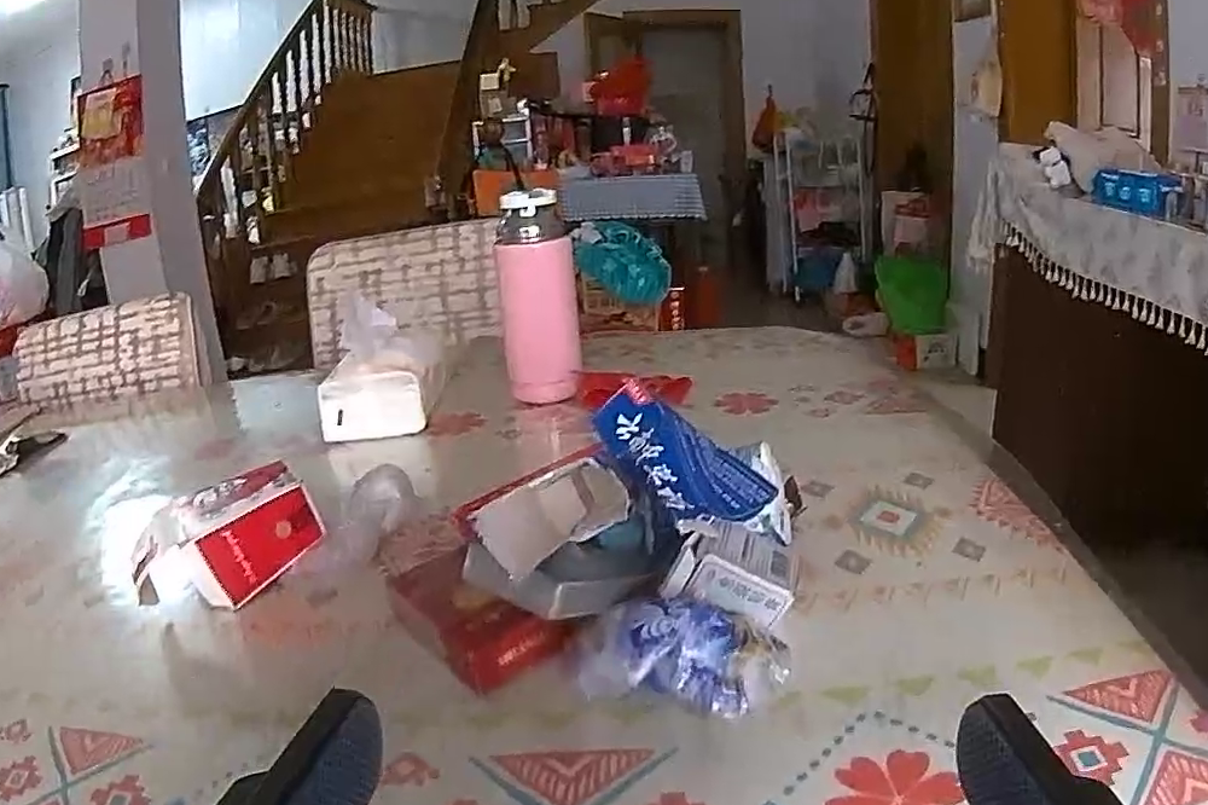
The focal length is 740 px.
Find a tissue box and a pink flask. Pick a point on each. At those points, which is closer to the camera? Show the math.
Tissue box: pixel (230, 539), depth ≈ 36.7 cm
Pink flask: pixel (532, 244), depth ≈ 58.4 cm
Compare the depths: 36.7 < 58.4
Answer: tissue box
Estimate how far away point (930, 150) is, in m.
3.343
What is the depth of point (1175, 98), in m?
1.443
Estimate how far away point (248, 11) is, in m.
3.940
